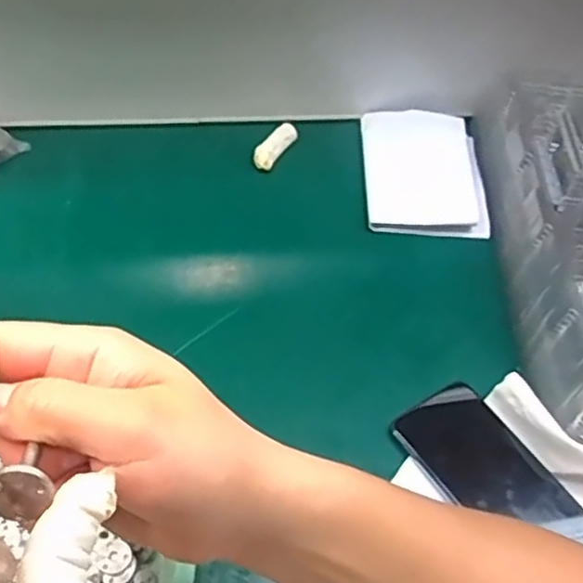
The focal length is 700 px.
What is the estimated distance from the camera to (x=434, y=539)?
1.006 ft

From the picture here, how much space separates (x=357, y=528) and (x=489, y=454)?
252 millimetres

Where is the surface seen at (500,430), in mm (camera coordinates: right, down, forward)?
(150, 100, 503)

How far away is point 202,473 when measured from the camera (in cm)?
24.0

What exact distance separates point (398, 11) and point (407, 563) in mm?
555

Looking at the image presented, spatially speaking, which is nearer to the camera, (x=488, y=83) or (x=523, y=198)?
(x=523, y=198)

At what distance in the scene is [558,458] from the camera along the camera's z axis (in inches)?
18.62

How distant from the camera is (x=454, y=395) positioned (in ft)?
1.688

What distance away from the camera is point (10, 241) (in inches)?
23.43

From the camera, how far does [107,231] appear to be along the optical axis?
60.4cm

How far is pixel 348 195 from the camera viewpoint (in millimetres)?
657

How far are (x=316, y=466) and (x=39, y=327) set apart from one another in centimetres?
12.5

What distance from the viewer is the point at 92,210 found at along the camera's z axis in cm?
61.5

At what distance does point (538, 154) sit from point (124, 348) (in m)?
0.479

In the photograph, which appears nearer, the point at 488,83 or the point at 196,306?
the point at 196,306

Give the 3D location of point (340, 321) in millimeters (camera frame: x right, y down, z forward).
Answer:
(40, 25, 571)

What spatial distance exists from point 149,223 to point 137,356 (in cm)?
37.5

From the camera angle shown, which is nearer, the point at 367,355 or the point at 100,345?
the point at 100,345

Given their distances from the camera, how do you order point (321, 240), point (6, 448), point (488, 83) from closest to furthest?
point (6, 448) < point (321, 240) < point (488, 83)

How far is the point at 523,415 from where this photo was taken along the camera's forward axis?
48.9 centimetres

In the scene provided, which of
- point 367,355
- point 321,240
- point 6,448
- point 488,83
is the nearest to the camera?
point 6,448

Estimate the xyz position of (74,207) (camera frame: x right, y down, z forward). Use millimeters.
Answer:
(-192, -74, 615)

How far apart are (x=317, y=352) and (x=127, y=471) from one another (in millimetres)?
329
